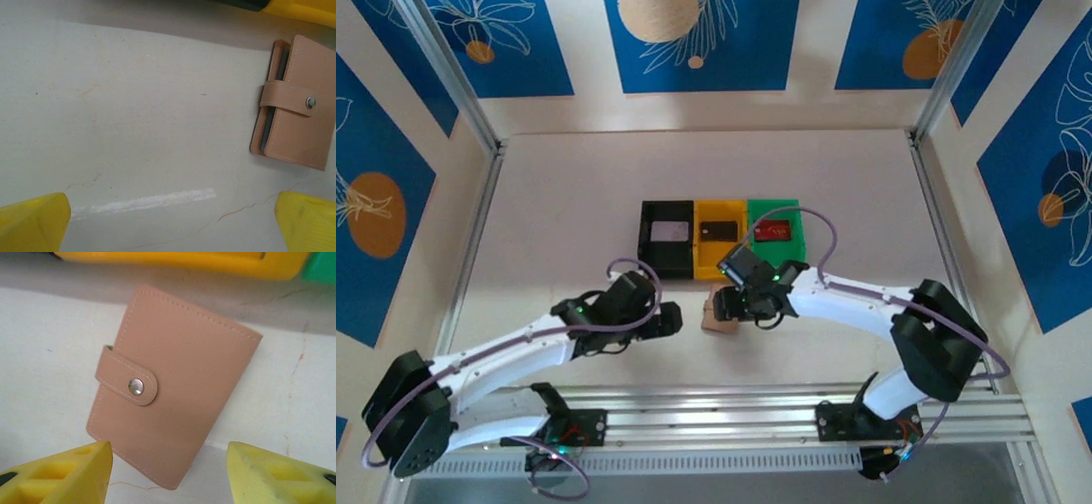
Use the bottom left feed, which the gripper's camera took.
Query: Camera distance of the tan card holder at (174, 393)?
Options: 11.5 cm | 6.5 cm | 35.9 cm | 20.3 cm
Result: 11.5 cm
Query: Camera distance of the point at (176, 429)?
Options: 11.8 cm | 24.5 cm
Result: 11.8 cm
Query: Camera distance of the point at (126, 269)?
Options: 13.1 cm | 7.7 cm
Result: 13.1 cm
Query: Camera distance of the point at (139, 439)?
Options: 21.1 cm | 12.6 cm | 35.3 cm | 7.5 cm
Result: 12.6 cm
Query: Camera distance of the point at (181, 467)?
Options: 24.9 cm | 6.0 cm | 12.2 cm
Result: 12.2 cm
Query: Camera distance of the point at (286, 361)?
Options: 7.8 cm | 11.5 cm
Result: 11.5 cm
